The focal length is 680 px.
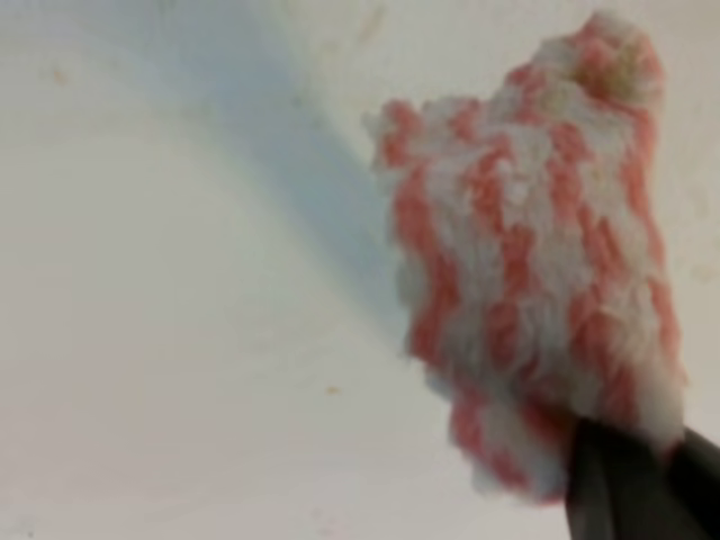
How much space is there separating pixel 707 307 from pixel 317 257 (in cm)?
16.7

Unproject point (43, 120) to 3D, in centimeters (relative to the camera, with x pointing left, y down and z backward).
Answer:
(11.8, -6.5, -26.7)

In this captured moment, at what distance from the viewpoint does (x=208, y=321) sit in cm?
27.8

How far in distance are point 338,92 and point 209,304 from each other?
0.100 metres

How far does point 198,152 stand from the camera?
0.899 ft

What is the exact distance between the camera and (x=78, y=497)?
275 mm

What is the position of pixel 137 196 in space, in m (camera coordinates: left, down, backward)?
(0.083, -0.037, -0.272)

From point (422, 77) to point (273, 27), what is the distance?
63mm

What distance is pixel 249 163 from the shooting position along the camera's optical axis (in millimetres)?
277

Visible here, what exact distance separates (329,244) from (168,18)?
0.108 metres

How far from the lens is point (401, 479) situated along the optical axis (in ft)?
0.947

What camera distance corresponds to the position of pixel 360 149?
28.1cm

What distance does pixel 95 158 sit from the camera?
10.63 inches

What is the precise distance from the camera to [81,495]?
0.275 m
